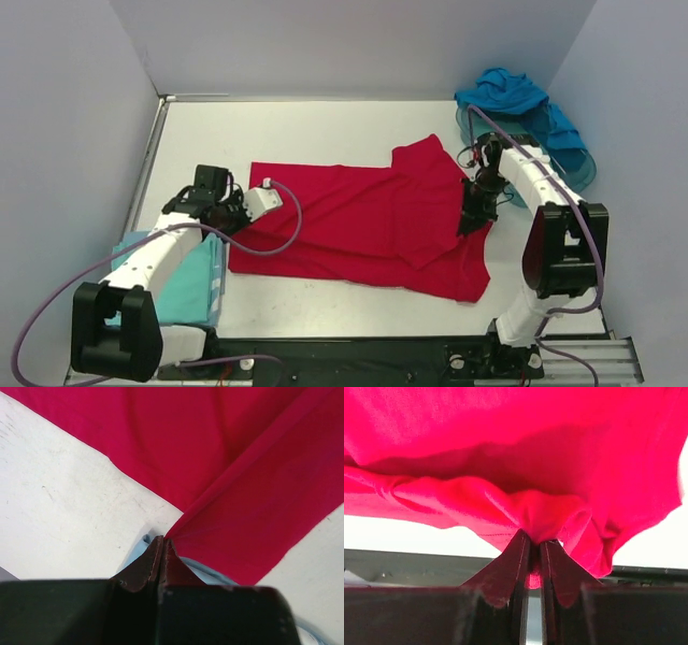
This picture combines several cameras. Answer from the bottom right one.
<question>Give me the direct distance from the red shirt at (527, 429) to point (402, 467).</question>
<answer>Around 11.7 cm</answer>
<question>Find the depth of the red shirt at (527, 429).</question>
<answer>Around 19.0 cm</answer>
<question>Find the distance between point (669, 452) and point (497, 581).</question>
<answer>Around 14.9 cm</answer>
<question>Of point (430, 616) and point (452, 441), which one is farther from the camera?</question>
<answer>Point (452, 441)</answer>
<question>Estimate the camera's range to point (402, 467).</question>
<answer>Around 25.1 cm</answer>
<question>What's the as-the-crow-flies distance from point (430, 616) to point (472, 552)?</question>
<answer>Around 36.6 cm</answer>
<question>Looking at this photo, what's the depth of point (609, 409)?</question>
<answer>Around 16.3 cm</answer>
